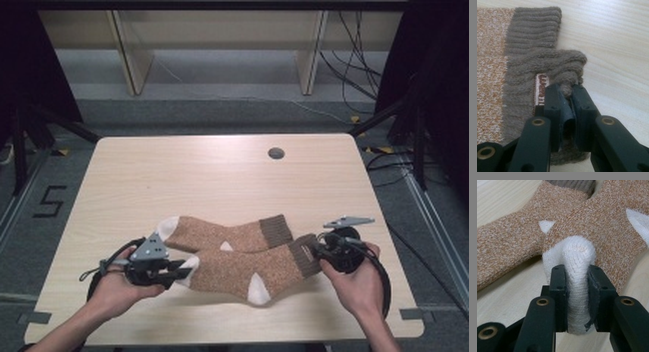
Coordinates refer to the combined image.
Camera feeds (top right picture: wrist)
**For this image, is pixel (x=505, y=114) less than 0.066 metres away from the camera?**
no

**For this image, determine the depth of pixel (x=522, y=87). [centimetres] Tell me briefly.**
From where the picture was taken, pixel (x=522, y=87) is about 13.9 centimetres away.

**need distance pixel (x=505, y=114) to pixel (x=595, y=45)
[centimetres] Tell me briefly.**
The distance of pixel (x=505, y=114) from pixel (x=595, y=45) is about 14.0 centimetres.

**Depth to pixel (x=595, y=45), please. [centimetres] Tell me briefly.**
The estimated depth of pixel (x=595, y=45) from the camera is 20.5 centimetres.

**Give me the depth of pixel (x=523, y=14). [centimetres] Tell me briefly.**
From where the picture was taken, pixel (x=523, y=14) is about 20.0 centimetres away.

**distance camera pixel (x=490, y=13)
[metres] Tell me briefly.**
From the viewpoint of this photo, pixel (x=490, y=13) is 0.204 metres away.

